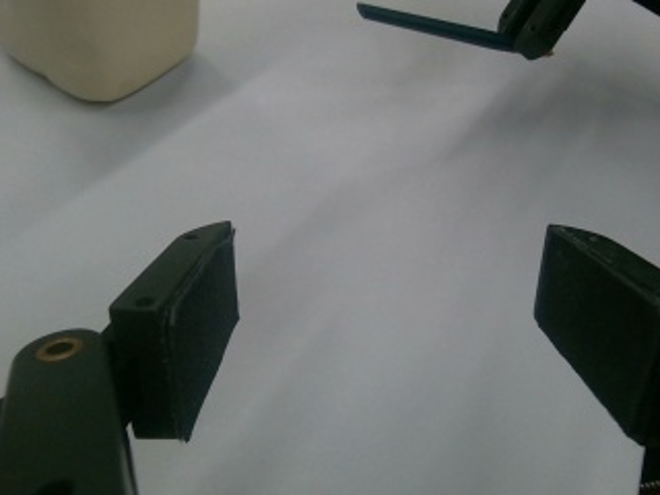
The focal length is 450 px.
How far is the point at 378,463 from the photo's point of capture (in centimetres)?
17.1

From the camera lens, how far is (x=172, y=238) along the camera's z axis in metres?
0.20

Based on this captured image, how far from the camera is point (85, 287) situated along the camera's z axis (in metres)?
0.18

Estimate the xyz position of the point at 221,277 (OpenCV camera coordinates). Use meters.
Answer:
(-0.022, 0.006, 0.093)

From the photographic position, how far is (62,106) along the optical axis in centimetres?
21.8

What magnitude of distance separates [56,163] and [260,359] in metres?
0.13

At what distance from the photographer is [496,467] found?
18.1 centimetres

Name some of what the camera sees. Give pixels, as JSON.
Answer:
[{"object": "pencil", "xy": [432, 27]}]

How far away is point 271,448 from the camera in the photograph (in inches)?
6.47

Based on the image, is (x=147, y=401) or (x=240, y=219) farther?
(x=240, y=219)

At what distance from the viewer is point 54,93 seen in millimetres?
220

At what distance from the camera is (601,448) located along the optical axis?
0.643 ft

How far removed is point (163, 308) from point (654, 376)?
0.259ft

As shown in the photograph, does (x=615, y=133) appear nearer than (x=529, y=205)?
No

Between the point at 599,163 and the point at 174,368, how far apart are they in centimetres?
32.0

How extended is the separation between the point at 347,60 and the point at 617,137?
20.7 cm

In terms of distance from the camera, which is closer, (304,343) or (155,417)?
(155,417)

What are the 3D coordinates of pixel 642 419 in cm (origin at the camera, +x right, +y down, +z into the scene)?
(5.2, 2.9, 7.3)
